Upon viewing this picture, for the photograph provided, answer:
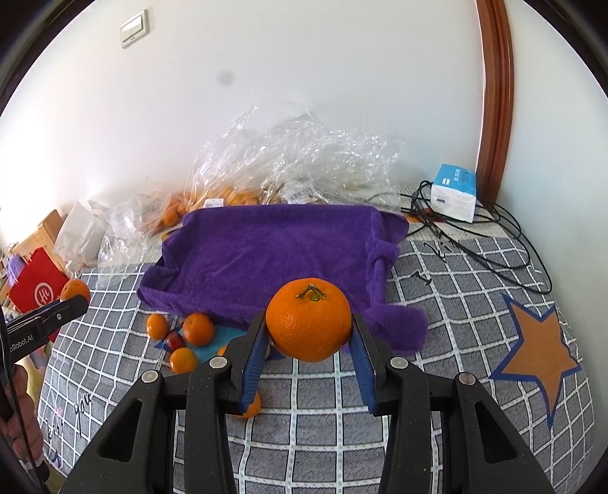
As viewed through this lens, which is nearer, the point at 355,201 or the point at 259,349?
the point at 259,349

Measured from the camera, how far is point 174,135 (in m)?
0.423

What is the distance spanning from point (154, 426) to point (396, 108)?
54.4 cm

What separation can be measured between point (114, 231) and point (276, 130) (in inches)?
16.02

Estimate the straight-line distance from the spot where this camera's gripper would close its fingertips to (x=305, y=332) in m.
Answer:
0.037

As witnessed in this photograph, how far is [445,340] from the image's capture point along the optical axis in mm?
207

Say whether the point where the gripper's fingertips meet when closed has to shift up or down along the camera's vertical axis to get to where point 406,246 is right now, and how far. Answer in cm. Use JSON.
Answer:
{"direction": "up", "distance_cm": 5.5}

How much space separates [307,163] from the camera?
415mm

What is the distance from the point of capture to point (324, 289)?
10.6 centimetres

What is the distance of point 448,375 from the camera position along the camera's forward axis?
18.1 centimetres

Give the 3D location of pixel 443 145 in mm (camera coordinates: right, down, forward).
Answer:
(308, -260, 426)

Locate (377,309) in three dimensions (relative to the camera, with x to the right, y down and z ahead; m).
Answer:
(0.067, 0.049, 0.216)

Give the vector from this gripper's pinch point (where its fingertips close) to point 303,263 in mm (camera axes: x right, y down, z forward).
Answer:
(-7, -30, 190)

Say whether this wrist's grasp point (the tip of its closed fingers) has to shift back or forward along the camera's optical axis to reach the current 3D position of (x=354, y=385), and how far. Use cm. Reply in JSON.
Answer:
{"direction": "forward", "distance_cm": 7.0}

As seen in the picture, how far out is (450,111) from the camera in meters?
0.369

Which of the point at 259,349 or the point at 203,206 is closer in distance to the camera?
the point at 259,349

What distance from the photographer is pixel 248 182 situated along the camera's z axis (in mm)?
447

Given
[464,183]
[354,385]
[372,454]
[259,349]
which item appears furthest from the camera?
[464,183]

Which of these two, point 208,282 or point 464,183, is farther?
point 464,183

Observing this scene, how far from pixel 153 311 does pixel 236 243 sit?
0.175m

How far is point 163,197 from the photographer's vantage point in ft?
1.462

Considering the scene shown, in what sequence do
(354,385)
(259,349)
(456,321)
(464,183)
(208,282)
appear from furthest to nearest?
(464,183) → (208,282) → (456,321) → (354,385) → (259,349)

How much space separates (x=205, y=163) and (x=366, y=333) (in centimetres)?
47.8

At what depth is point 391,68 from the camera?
32.9 cm

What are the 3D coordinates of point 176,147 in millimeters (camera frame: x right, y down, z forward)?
(-311, -262, 443)

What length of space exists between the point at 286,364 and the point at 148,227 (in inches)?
14.62

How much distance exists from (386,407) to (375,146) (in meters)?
0.375
